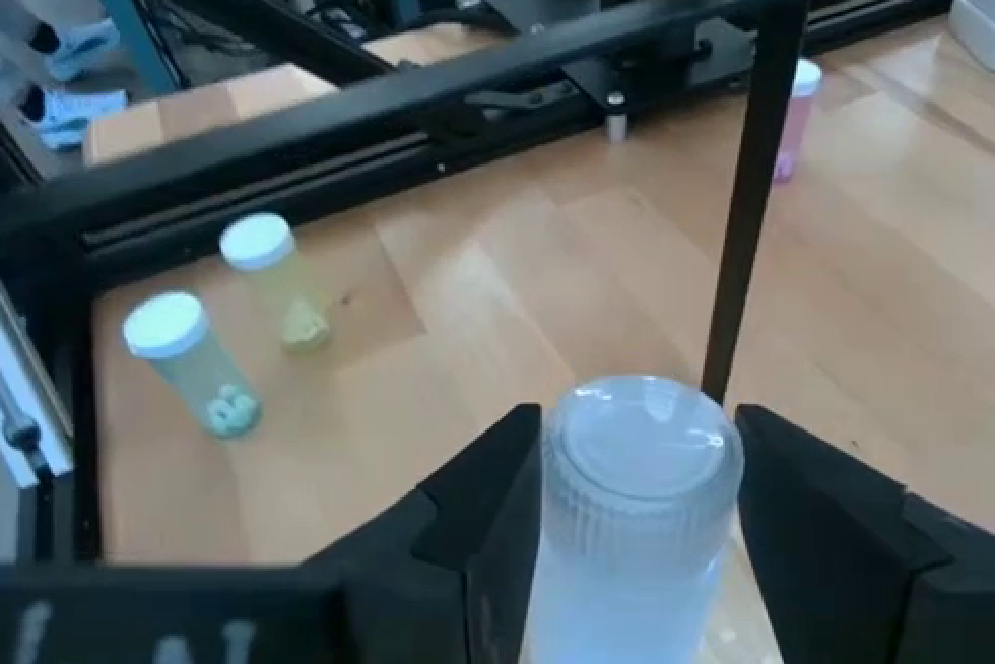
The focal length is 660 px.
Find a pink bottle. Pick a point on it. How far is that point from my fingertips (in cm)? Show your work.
Where the fingertips would meet: pixel (636, 447), depth: about 10.9 cm
Pink bottle: pixel (811, 88), depth: about 32.9 cm
Ahead = object depth - fingertip depth = 32.9 - 10.9 = 22.0 cm
Right of the fingertips: about 10.9 cm
Down from the fingertips: about -14.2 cm
Total distance = sqrt(ahead^2 + right^2 + down^2) = sqrt(22.0^2 + 10.9^2 + (-14.2)^2) = 28.4 cm
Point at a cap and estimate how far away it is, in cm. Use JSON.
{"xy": [165, 323], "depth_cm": 23.6}
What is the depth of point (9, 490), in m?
0.259
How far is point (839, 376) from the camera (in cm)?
28.2
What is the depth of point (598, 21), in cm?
11.6
